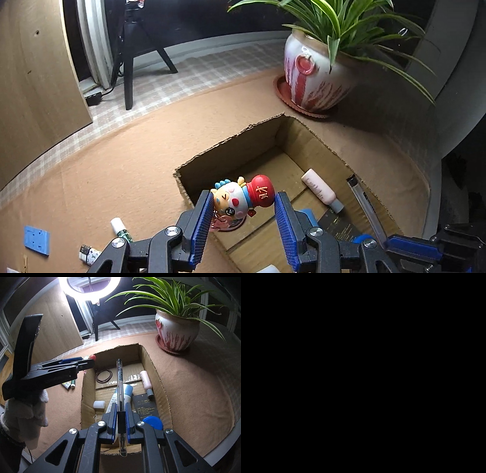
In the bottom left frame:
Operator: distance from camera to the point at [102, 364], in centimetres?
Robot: Roughly 30.1 cm
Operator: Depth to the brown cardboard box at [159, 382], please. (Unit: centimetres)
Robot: Roughly 18.1 cm
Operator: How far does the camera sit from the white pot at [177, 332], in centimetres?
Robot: Roughly 20.4 cm
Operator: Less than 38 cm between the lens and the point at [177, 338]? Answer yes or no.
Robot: Yes
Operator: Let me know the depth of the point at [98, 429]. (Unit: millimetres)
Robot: Roughly 70 mm
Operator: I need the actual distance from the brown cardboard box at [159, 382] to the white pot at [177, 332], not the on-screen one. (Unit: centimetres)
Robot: Roughly 16.7 cm
